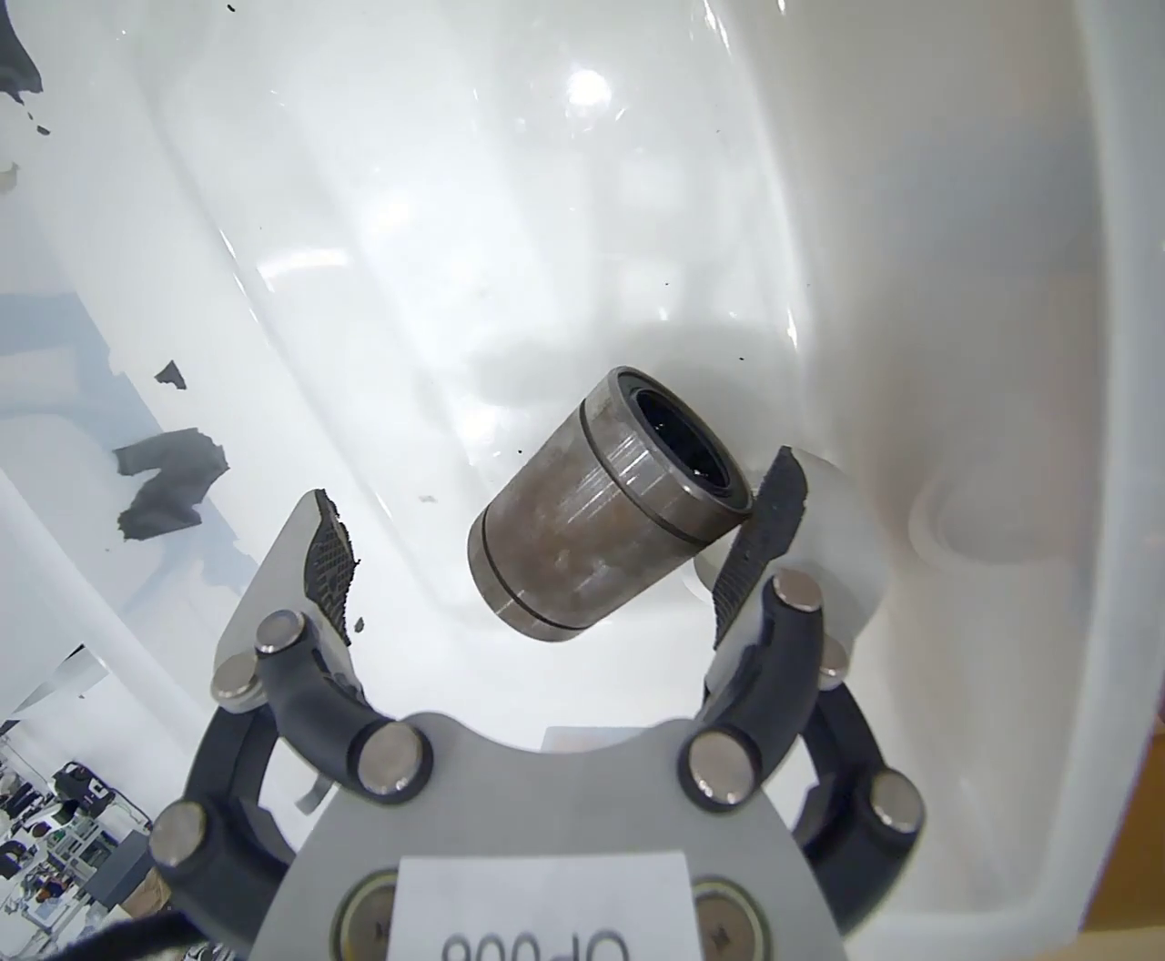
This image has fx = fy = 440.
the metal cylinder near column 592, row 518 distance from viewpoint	11 cm
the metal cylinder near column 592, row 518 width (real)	5 cm
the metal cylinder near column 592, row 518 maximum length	8 cm
